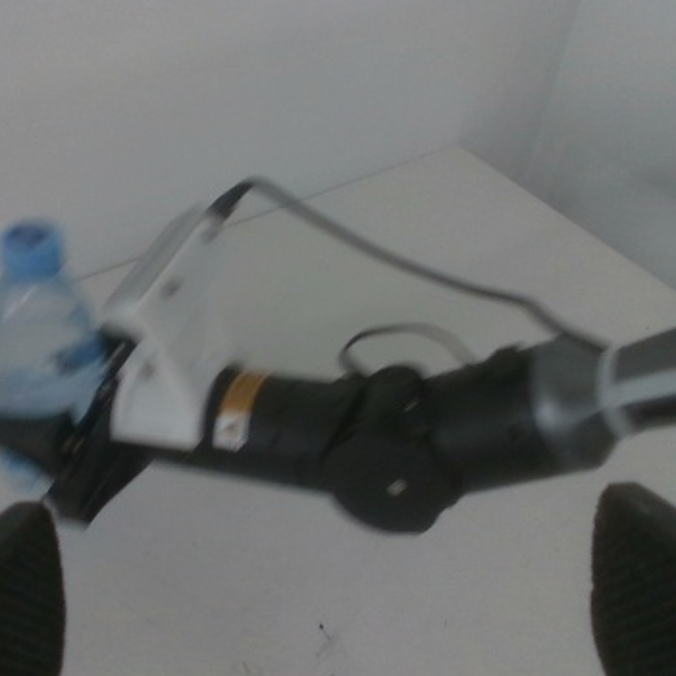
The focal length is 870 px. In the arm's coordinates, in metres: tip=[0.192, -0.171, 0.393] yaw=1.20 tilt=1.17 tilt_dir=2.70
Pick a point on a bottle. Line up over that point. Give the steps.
Bottle: at (37, 334)
Where the gripper would land: below the image
Gap right in the image ≈ -0.101 m
Gap up in the image ≈ 0.242 m
Image right, in the arm's axes = (cos(yaw), sin(yaw)) = (cos(1.20), sin(1.20)) = (0.362, 0.932)
Image up, in the arm's axes = (-sin(yaw), cos(yaw)) = (-0.932, 0.362)
Move = gap right × image right + gap up × image up = -0.101 × (0.362, 0.932) + 0.242 × (-0.932, 0.362) = (-0.262, -0.007) m
Target = tip + move = (0.192, -0.171) + (-0.262, -0.007) = (-0.070, -0.178) m
Distance to move = √((-0.262)² + (-0.007)²) = 0.262 m
Lined up before moving (within 0.02 m)? 0.262 ≥ 0.02, so no
